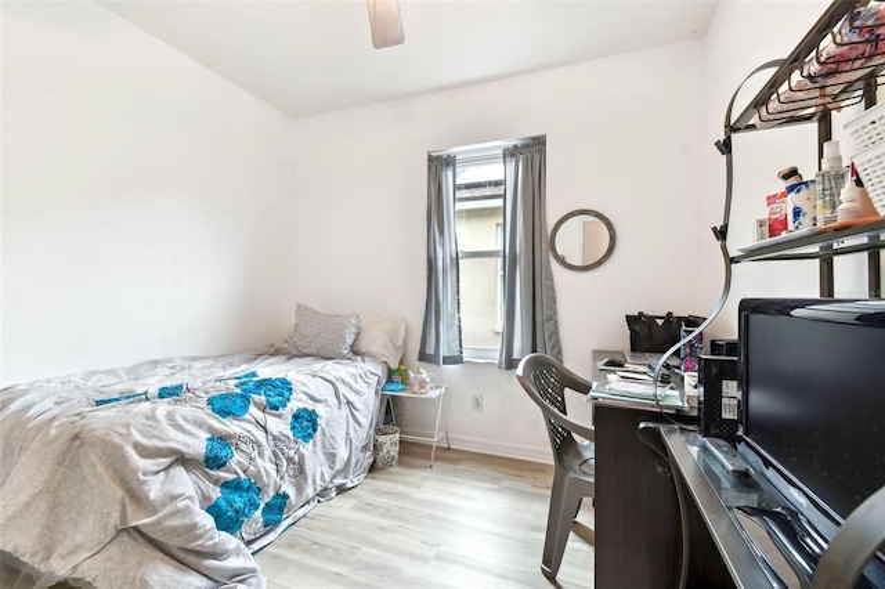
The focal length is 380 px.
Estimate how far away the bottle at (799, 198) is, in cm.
82.5
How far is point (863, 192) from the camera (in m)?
0.65
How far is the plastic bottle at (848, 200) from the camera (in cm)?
65.9
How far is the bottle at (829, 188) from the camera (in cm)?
73.5
